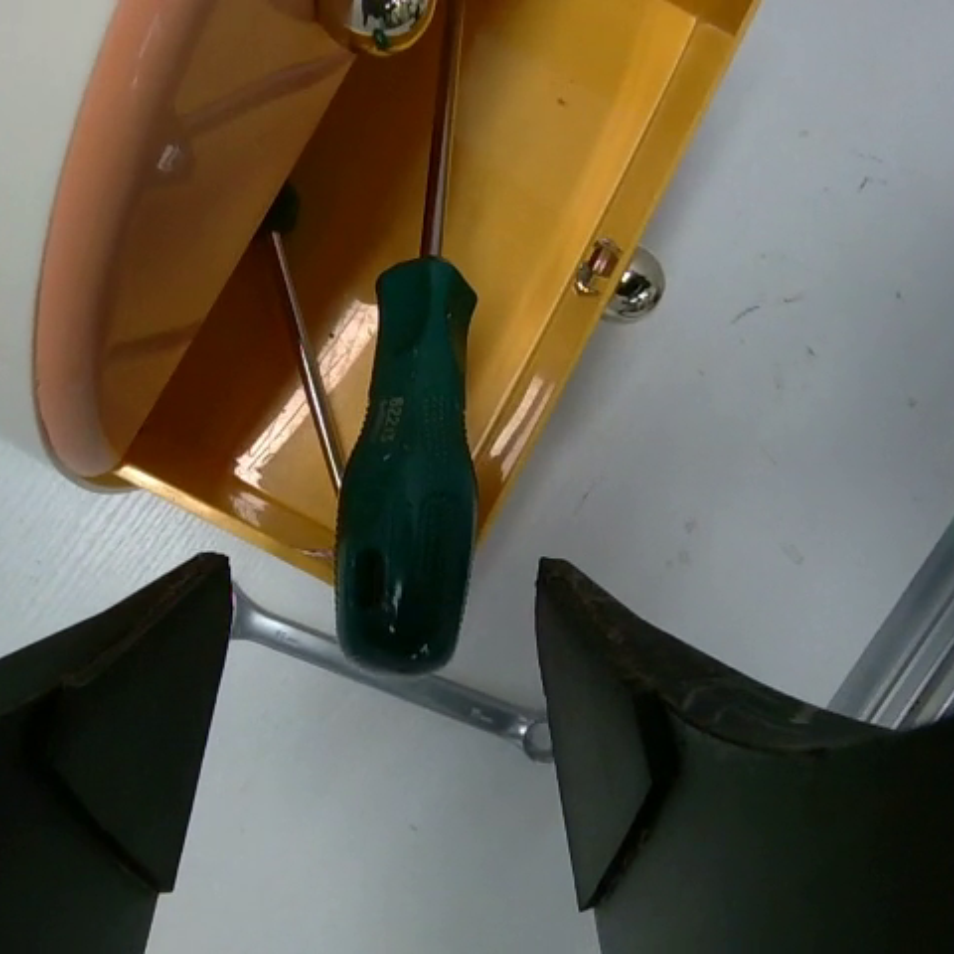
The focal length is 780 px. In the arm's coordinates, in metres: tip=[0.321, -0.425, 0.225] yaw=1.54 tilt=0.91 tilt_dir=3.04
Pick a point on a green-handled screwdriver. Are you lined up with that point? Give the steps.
Green-handled screwdriver: pixel (408, 497)
Going straight down, the gripper lands at: (378, 568)
Gap right in the picture ≈ 0.006 m
Gap up in the picture ≈ 0.014 m
Picture right, in the arm's axes = (cos(yaw), sin(yaw)) = (cos(1.54), sin(1.54)) = (0.031, 1.000)
Picture up, in the arm's axes = (-sin(yaw), cos(yaw)) = (-1.000, 0.031)
Move = gap right × picture right + gap up × picture up = 0.006 × (0.031, 1.000) + 0.014 × (-1.000, 0.031) = (-0.014, 0.006) m
New position = tip + move = (0.321, -0.425) + (-0.014, 0.006) = (0.307, -0.419) m
Distance to move = √((-0.014)² + 0.006²) = 0.015 m
Lined up (within 0.02 m)? 0.015 < 0.02, so yes
